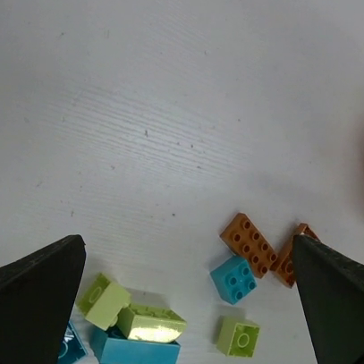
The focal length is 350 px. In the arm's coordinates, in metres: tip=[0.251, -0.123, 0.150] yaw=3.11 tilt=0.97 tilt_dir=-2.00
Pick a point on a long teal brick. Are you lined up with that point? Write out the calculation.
Long teal brick: at (135, 351)
Spot straight below the gripper: (102, 222)
Gap right in the image ≈ 0.017 m
Gap up in the image ≈ -0.098 m
Image right, in the arm's axes = (cos(yaw), sin(yaw)) = (cos(3.11), sin(3.11)) = (-1.000, 0.032)
Image up, in the arm's axes = (-sin(yaw), cos(yaw)) = (-0.032, -1.000)
Move = gap right × image right + gap up × image up = 0.017 × (-1.000, 0.032) + (-0.098) × (-0.032, -1.000) = (-0.014, 0.099) m
Target = tip + move = (0.251, -0.123) + (-0.014, 0.099) = (0.237, -0.024) m
Distance to move = √((-0.014)² + 0.099²) = 0.100 m
Lined up (within 0.02 m)? 0.100 ≥ 0.02, so no
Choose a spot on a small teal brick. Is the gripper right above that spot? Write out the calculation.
Small teal brick: at (233, 278)
Spot straight below the gripper: (102, 222)
Gap right in the image ≈ 0.114 m
Gap up in the image ≈ -0.055 m
Image right, in the arm's axes = (cos(yaw), sin(yaw)) = (cos(3.11), sin(3.11)) = (-1.000, 0.032)
Image up, in the arm's axes = (-sin(yaw), cos(yaw)) = (-0.032, -1.000)
Move = gap right × image right + gap up × image up = 0.114 × (-1.000, 0.032) + (-0.055) × (-0.032, -1.000) = (-0.112, 0.059) m
Target = tip + move = (0.251, -0.123) + (-0.112, 0.059) = (0.139, -0.064) m
Distance to move = √((-0.112)² + 0.059²) = 0.127 m
Lined up (within 0.02 m)? 0.127 ≥ 0.02, so no
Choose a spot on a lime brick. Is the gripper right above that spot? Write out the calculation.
Lime brick: at (239, 336)
Spot straight below the gripper: (102, 222)
Gap right in the image ≈ 0.122 m
Gap up in the image ≈ -0.111 m
Image right, in the arm's axes = (cos(yaw), sin(yaw)) = (cos(3.11), sin(3.11)) = (-1.000, 0.032)
Image up, in the arm's axes = (-sin(yaw), cos(yaw)) = (-0.032, -1.000)
Move = gap right × image right + gap up × image up = 0.122 × (-1.000, 0.032) + (-0.111) × (-0.032, -1.000) = (-0.118, 0.115) m
Target = tip + move = (0.251, -0.123) + (-0.118, 0.115) = (0.133, -0.008) m
Distance to move = √((-0.118)² + 0.115²) = 0.165 m
Lined up (within 0.02 m)? 0.165 ≥ 0.02, so no
